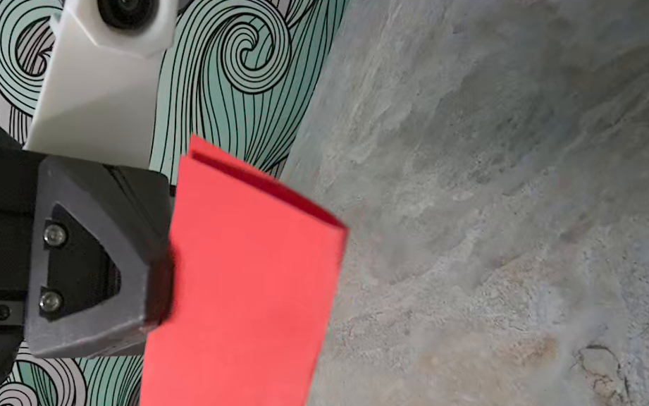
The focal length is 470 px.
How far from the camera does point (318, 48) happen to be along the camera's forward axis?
739 mm

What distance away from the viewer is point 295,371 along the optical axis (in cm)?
7.4

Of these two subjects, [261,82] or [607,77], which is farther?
[261,82]

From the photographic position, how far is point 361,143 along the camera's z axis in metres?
0.502

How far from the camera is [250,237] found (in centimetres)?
8.4

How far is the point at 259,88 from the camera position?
70.7 centimetres

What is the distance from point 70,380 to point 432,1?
0.632 m

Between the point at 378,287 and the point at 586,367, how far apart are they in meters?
0.167

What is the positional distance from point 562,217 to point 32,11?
0.597m

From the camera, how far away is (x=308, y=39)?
2.398 ft

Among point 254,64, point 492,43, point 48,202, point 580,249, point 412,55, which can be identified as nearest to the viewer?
point 48,202

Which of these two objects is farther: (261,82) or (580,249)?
(261,82)

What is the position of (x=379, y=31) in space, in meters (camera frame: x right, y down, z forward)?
(0.048, -0.162, 0.559)

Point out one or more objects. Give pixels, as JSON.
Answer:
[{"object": "paper", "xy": [232, 344]}]

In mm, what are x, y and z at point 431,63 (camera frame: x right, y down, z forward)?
(82, -104, 455)

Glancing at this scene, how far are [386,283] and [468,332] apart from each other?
0.090m

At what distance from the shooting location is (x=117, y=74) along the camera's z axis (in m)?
0.180

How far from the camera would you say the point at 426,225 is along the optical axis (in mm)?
377
